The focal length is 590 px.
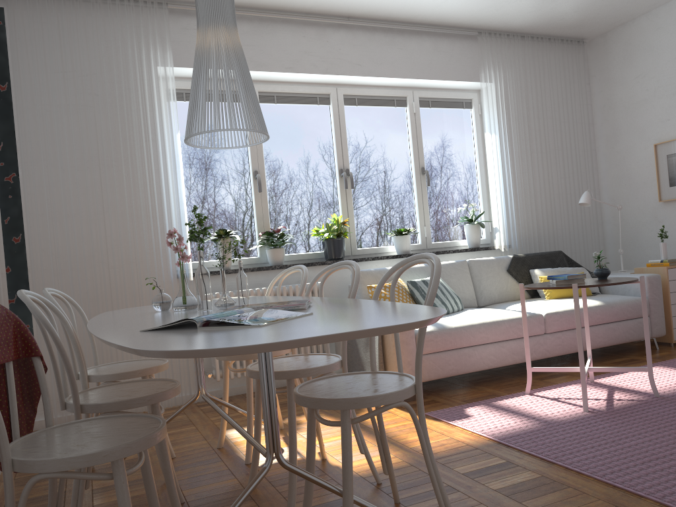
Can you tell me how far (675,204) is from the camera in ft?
17.0

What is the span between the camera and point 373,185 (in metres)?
5.19

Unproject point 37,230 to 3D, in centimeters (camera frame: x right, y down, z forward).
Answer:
(-197, -22, 384)

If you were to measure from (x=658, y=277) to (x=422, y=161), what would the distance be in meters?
2.17

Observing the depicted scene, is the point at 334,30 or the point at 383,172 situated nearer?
the point at 334,30

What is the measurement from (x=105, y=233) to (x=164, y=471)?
237 centimetres

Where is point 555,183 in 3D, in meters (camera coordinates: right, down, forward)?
(2.08, -0.76, 5.59)

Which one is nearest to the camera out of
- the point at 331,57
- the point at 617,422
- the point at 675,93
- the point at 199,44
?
the point at 199,44

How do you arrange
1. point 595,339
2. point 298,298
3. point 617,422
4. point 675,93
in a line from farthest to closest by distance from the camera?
point 675,93 > point 595,339 > point 617,422 > point 298,298

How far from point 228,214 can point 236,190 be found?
0.20 meters

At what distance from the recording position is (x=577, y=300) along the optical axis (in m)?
3.10

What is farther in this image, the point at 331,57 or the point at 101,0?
the point at 331,57

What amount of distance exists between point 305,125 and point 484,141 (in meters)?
1.82

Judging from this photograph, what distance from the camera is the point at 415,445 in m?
2.82

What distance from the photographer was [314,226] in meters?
4.95

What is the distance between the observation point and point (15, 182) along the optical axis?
3859 millimetres

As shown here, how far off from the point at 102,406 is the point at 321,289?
107 centimetres

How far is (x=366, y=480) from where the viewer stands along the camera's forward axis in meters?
2.43

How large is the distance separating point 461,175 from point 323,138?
1431 millimetres

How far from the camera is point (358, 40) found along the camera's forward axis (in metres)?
4.89

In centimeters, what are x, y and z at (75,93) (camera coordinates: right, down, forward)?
(-177, -115, 394)

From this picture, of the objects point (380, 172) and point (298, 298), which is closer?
point (298, 298)

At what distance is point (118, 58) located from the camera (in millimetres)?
4058
